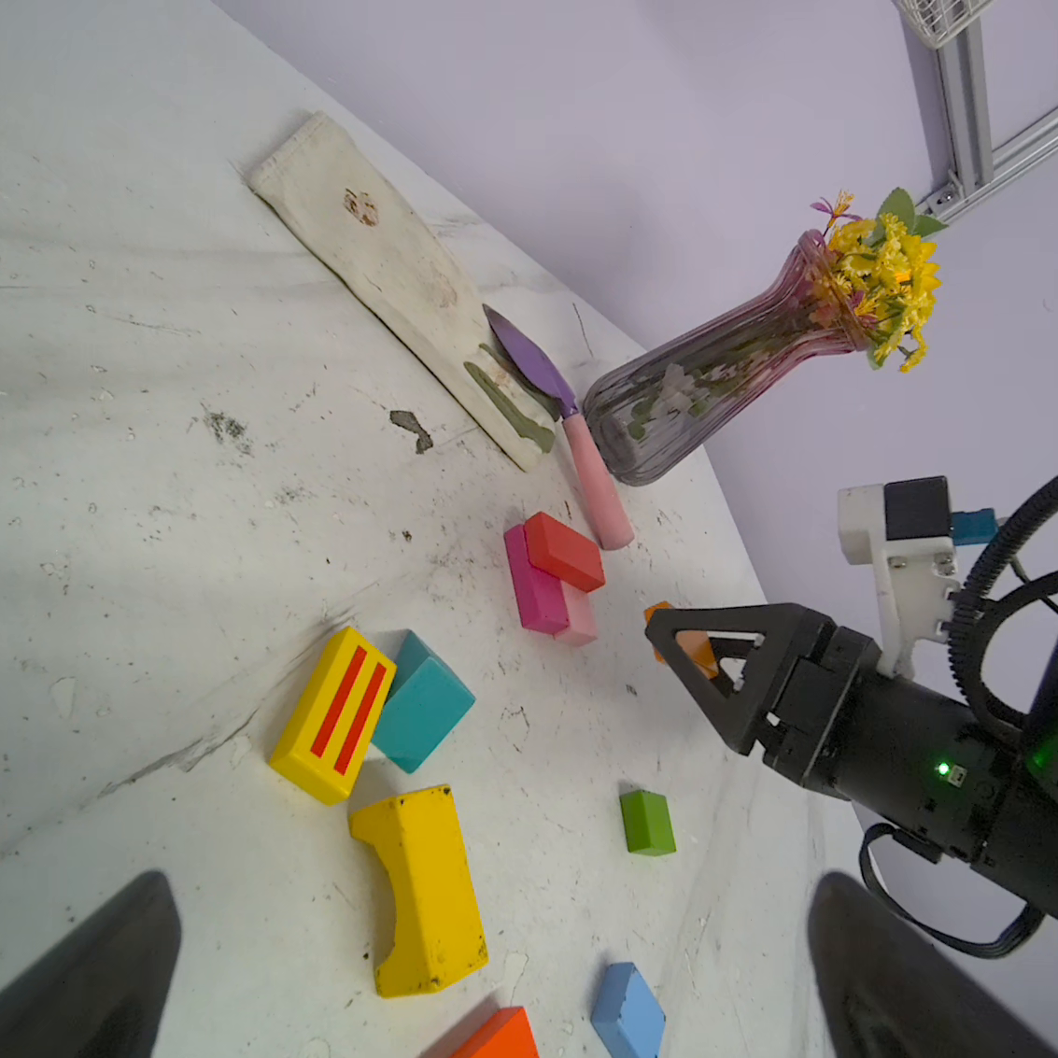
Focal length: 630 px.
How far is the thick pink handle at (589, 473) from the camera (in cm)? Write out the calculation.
Actual span ≈ 10.2 cm
Endpoints: (567, 418), (620, 548)
Span in the image = √((620 - 567)² + (548 - 418)²) = 140 px
Depth = focal length · actual span / span in the image = 630 · 10.2 / 140 = 45.9 cm
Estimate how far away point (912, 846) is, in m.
0.26
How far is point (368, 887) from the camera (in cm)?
23.3
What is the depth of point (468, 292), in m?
0.48
